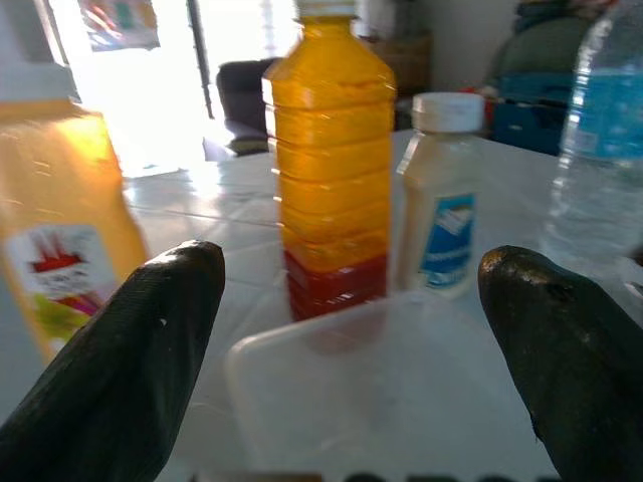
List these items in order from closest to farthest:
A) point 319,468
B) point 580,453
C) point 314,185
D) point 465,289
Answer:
point 580,453 → point 319,468 → point 314,185 → point 465,289

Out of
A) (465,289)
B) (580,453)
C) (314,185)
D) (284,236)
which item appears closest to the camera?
(580,453)

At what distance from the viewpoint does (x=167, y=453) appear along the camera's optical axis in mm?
69

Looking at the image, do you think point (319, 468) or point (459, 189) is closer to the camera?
point (319, 468)

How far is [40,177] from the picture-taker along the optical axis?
14.6 centimetres

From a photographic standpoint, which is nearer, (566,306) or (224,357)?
(566,306)

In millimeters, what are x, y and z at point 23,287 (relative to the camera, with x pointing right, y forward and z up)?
(-116, 155, -18)

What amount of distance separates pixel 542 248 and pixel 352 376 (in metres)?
0.232

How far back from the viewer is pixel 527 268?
8.1 cm

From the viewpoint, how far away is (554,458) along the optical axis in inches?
2.77

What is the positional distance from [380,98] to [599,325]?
17.0 centimetres

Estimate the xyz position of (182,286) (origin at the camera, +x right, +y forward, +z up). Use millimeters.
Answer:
(-26, 74, -9)

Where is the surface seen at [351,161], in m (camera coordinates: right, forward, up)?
(0.013, 0.211, 0.041)

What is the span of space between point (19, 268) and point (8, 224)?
1.8 centimetres

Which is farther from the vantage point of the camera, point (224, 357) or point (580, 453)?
point (224, 357)

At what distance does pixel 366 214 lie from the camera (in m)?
0.228

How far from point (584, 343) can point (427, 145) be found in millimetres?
208

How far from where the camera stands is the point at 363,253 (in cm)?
23.6

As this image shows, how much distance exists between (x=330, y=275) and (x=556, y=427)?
169 mm

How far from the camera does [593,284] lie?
0.234ft

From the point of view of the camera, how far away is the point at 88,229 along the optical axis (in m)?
0.157

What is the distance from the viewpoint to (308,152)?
20.4cm

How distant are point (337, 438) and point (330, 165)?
13.5cm
